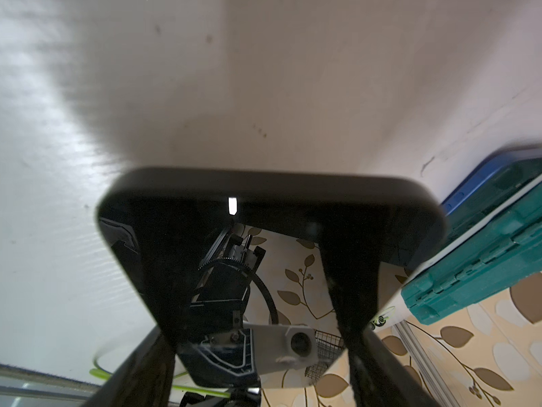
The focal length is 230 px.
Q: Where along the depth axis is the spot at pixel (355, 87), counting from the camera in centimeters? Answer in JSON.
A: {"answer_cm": 7.9}
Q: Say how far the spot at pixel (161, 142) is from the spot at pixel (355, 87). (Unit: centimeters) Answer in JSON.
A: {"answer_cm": 6.6}
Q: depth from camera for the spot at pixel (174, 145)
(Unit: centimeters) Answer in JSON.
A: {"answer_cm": 6.9}
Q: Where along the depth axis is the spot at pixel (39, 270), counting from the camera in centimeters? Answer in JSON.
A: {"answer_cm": 8.6}
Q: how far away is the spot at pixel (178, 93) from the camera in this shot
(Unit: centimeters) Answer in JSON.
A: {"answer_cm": 6.0}
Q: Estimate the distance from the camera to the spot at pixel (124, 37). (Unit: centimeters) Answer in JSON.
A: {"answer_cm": 4.8}
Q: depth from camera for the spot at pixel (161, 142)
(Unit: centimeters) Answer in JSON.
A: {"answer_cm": 6.7}
